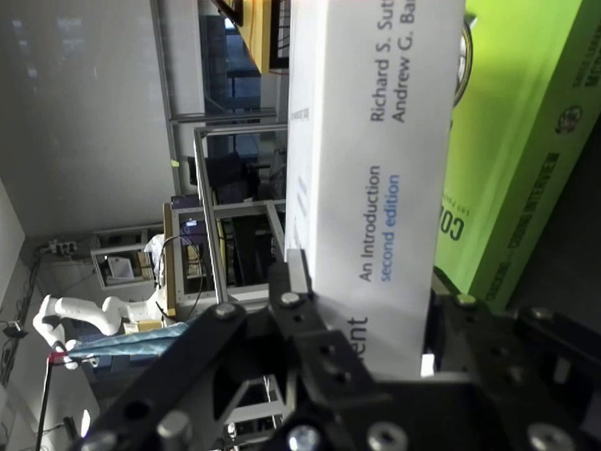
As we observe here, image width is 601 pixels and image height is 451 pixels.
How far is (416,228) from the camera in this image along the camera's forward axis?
126 mm

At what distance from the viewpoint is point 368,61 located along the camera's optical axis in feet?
0.370

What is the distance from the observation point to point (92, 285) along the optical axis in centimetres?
458.2

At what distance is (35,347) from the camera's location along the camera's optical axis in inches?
152.49

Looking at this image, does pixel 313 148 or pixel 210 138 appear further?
pixel 210 138

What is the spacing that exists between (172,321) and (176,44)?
8.684 feet

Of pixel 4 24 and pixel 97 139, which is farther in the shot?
pixel 97 139

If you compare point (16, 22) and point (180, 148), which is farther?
point (180, 148)

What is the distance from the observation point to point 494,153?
10.45 inches

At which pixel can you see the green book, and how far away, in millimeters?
[506,150], 259 millimeters

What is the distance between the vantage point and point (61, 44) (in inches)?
138.69

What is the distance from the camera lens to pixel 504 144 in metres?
0.259

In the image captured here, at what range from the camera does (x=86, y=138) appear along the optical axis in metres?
3.977

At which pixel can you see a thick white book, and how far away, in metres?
(385, 188), 0.122 metres

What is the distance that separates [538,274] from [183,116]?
415.7 centimetres

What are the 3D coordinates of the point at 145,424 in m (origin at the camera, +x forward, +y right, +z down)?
(0.080, -0.030, 0.038)

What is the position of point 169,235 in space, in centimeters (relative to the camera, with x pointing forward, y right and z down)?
(263.7, -82.1, 6.5)

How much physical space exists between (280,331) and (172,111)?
4288mm

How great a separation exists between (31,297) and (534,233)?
4.729m
